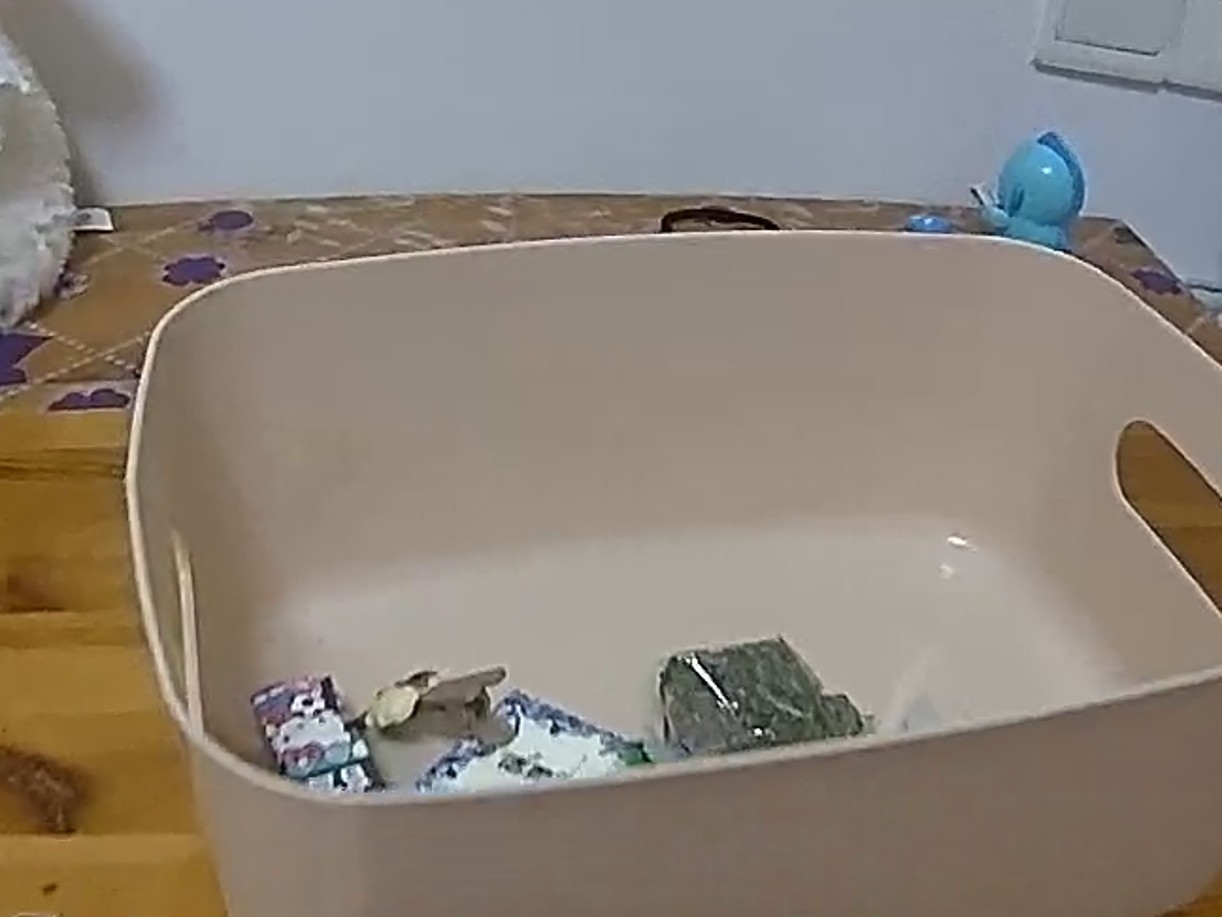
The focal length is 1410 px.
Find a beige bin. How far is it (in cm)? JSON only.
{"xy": [760, 582], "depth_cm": 45.6}
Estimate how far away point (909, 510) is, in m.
0.467
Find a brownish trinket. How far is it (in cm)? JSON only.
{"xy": [434, 699], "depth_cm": 38.7}
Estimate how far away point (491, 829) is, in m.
0.238
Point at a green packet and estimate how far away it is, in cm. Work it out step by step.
Pixel: (745, 695)
Edges: (659, 708), (824, 686)
Size in pixels = sqrt((824 - 659)**2 + (708 - 686)**2) = 166 px
Physical size ~ 4.7 cm
Depth = focal length * physical size / size in pixels = 1410 * 4.7 / 166 = 39.9 cm
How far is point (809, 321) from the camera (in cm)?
42.3
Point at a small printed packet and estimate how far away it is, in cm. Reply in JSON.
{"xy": [312, 734], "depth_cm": 37.1}
